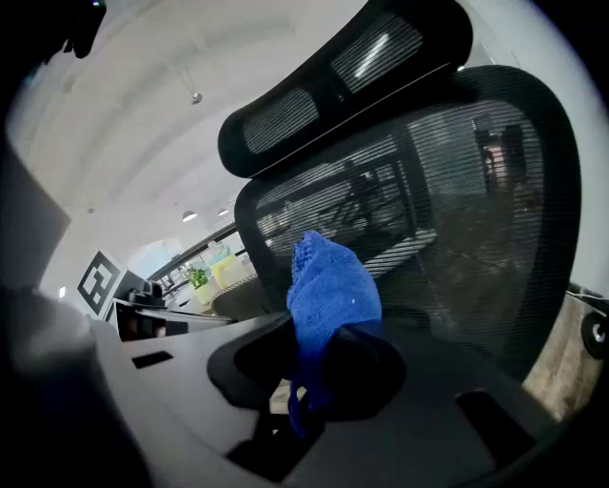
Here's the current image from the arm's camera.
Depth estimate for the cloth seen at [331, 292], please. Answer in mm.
87
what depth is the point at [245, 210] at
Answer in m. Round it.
0.27
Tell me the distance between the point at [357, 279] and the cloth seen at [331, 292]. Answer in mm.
20
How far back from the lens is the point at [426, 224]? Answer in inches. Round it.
5
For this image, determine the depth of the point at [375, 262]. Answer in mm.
167
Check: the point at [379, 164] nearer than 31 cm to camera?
Yes
